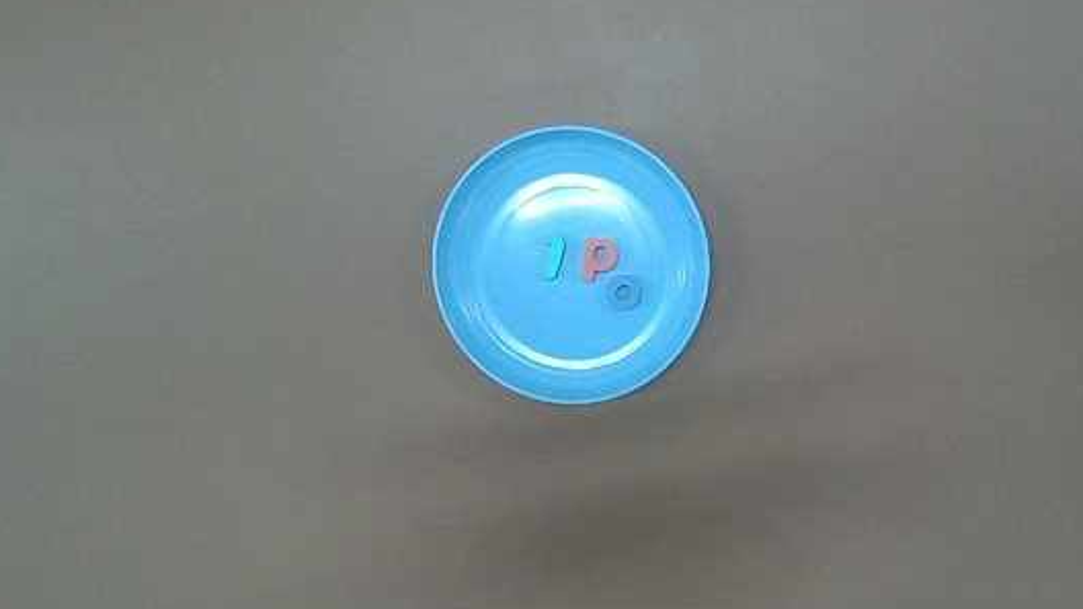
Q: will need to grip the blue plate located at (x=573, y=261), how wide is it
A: 19.6 cm
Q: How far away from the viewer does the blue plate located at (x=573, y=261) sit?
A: 58.3 cm
